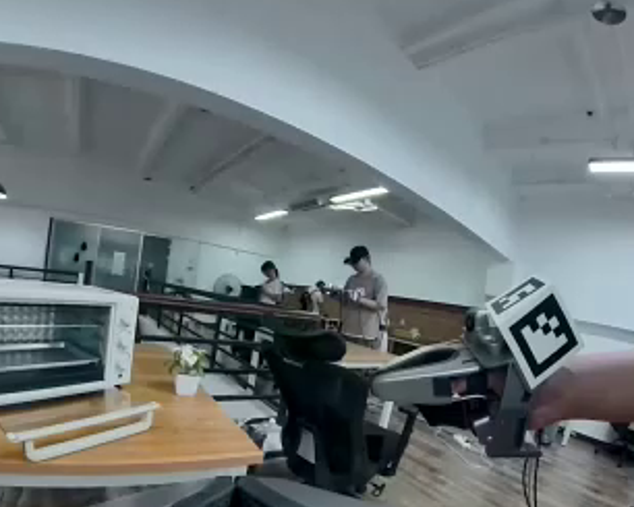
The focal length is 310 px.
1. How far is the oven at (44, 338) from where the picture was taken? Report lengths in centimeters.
Roughly 67.3 cm from the viewpoint.
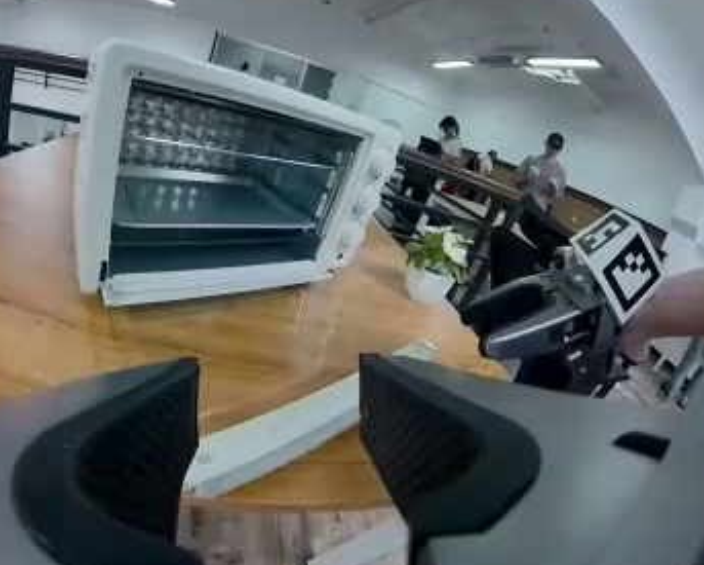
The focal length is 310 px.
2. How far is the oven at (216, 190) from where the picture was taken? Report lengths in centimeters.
Roughly 48.3 cm from the viewpoint.
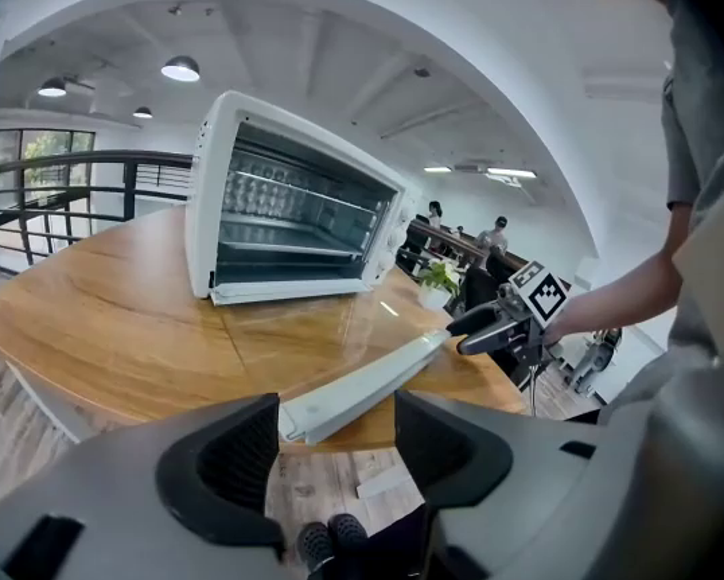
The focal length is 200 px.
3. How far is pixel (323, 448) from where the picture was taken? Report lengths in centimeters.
Roughly 16.4 cm from the viewpoint.
